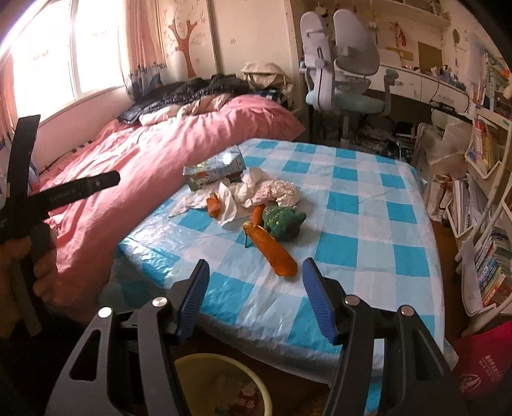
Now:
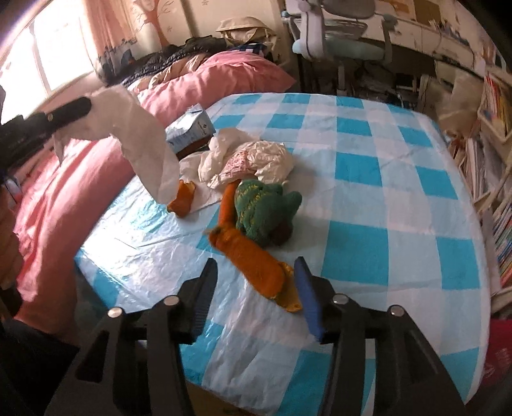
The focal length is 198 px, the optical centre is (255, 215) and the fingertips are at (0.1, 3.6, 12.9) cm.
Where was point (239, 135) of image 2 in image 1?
[262, 174]
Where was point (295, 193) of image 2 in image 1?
[302, 213]
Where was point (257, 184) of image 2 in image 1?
[278, 207]
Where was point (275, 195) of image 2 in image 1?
[290, 213]
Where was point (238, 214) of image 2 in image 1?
[264, 223]
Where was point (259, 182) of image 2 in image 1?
[279, 206]
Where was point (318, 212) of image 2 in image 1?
[314, 226]
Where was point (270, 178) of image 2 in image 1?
[285, 203]
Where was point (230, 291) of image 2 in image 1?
[258, 266]
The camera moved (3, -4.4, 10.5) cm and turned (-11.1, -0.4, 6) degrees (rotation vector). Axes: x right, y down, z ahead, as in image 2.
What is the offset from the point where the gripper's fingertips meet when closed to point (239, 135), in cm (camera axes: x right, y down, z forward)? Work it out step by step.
Same point in image 1: (262, 174)
Lens distortion: too large to triangulate
Depth by eye ≈ 26.7 cm
Right of the camera ≈ -2.4 cm
Down from the camera ≈ -11.5 cm
Offset = (right, down, depth) - fingertips = (-2.4, -11.5, 26.7) - (0.1, 3.6, 12.9) = (-2.5, -15.1, 13.8) cm
Is that point where the fingertips would close? no
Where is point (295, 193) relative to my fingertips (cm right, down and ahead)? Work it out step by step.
Same point in image 1: (302, 213)
Lens distortion: small
Without the rotation = (302, 213) rotated by (11.1, 0.4, -6) degrees = (302, 169)
Parallax in y = 169 - 193 = -24 px
Pixels from centre = 169 - 215 = -46 px
Depth = (focal length × move down - pixels from centre × move ahead) / parallax = (198 × (-4.4) - (-46) × 10.5) / (-24) = (-871.2 - (-483)) / (-24) = -388.2 / (-24) = 16.2 cm
Right of the camera = (x - centre x) × depth / focal length = (295 - 255) × 16.2 / 198 = 3.3 cm
Down from the camera = (y - centre y) × depth / focal length = (193 - 215) × 16.2 / 198 = -1.8 cm
Offset = (right, down, depth) - fingertips = (3.3, -1.8, 16.2) - (0.1, 3.6, 12.9) = (3.2, -5.4, 3.3) cm
Is that point where the fingertips would close? no
